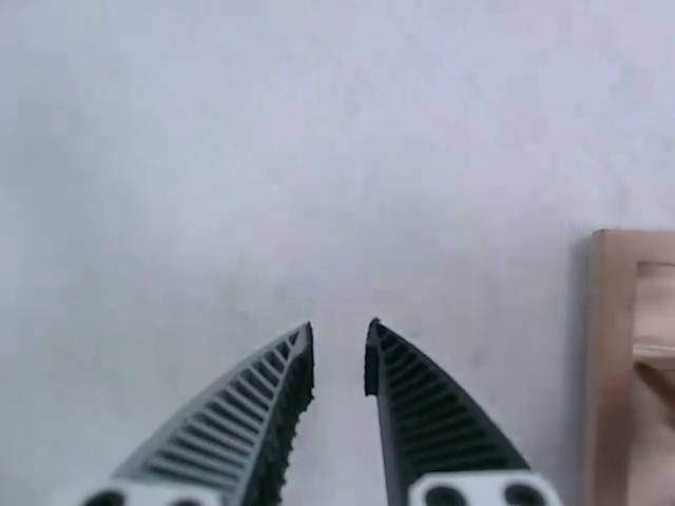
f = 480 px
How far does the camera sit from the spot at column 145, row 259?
170 millimetres

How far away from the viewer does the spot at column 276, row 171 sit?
166 millimetres

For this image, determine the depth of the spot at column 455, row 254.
159 millimetres

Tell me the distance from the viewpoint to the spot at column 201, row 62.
172 millimetres

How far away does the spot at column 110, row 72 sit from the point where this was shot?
176 millimetres

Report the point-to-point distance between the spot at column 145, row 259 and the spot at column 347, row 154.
81 millimetres

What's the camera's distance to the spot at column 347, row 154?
164 millimetres

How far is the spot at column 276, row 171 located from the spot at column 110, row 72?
74 millimetres

